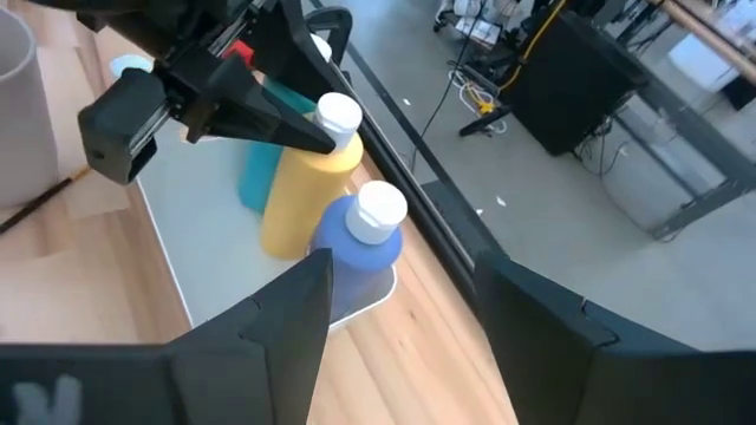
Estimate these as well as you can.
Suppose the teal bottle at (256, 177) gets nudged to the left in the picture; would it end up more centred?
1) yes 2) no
2
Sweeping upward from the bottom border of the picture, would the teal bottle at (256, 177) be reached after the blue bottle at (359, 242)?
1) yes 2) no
1
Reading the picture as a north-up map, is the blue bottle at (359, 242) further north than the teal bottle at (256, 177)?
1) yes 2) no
2
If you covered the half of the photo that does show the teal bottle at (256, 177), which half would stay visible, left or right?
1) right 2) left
1
